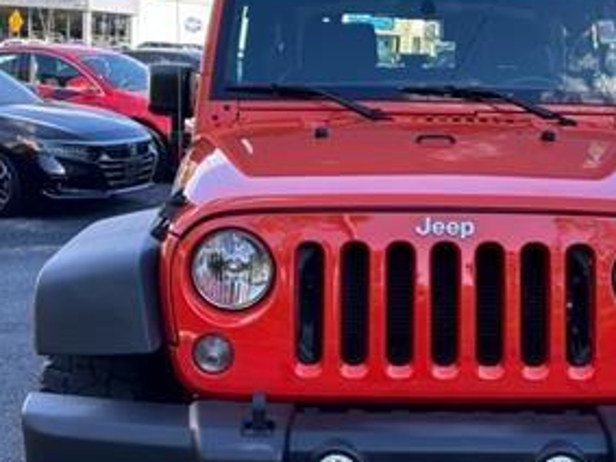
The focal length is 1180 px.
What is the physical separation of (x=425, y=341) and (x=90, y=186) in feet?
27.5

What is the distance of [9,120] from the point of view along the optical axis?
10727 mm

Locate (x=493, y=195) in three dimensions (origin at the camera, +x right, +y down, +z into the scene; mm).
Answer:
(424, -82, 2686)

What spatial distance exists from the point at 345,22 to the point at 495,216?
5.06 ft

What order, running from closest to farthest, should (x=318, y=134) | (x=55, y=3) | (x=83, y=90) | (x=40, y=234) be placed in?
(x=318, y=134)
(x=40, y=234)
(x=83, y=90)
(x=55, y=3)

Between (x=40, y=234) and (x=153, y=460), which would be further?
(x=40, y=234)

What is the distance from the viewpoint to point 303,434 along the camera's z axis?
2.55 meters

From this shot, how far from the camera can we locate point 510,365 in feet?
8.67

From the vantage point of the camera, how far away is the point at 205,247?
9.07 ft

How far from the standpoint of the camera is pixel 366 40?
396cm

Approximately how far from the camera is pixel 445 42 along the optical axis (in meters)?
3.95

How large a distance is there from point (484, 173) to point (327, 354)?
2.01ft

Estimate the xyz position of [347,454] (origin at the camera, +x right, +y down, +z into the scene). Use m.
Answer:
(0.08, 0.47, 2.50)

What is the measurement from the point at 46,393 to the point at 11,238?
7.13 m

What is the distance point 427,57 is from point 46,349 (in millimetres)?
1742

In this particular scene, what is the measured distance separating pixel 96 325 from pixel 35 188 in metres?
8.06

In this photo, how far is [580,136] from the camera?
354 centimetres

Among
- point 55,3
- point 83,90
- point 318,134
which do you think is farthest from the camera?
point 55,3

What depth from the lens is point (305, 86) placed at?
3.92 metres

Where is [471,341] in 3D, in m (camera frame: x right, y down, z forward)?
(0.36, 0.25, 2.62)

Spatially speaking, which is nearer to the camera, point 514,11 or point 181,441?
point 181,441

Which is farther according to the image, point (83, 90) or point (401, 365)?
point (83, 90)

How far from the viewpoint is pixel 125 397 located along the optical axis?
9.34ft
